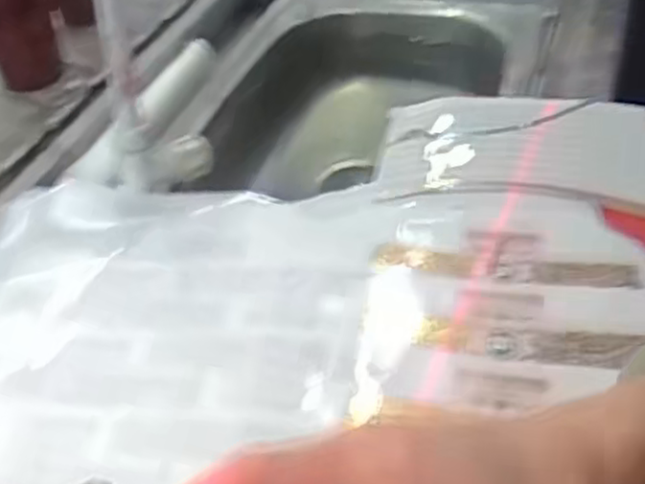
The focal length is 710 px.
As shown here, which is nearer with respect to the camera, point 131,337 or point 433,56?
point 131,337

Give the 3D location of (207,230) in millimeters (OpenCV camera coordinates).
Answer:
(-99, -10, 607)

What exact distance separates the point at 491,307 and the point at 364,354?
0.311 feet

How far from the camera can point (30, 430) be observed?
1.598 ft

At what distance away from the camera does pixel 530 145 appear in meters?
0.648

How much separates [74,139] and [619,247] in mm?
483

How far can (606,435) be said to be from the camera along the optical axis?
0.870 ft

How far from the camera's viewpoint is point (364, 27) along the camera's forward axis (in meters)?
0.893

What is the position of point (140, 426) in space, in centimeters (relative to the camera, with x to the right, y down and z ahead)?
(-12.2, 12.3, 47.9)

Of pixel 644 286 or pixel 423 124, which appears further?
pixel 423 124

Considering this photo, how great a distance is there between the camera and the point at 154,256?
1.932 feet

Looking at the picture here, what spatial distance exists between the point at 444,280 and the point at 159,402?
0.220 metres

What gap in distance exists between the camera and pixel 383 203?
611 millimetres

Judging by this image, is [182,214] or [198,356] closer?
[198,356]

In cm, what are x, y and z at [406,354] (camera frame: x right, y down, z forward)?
(5.7, 7.6, 49.2)

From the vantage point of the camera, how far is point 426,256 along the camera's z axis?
55.0 centimetres

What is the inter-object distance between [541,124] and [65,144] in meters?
0.448

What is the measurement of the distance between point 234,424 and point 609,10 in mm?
657

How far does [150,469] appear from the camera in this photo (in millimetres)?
463

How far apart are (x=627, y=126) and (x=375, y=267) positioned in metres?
0.285

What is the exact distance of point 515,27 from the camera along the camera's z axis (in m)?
0.861

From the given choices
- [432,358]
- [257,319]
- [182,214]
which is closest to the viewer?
[432,358]

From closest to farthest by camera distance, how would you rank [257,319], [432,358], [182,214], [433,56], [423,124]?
[432,358], [257,319], [182,214], [423,124], [433,56]
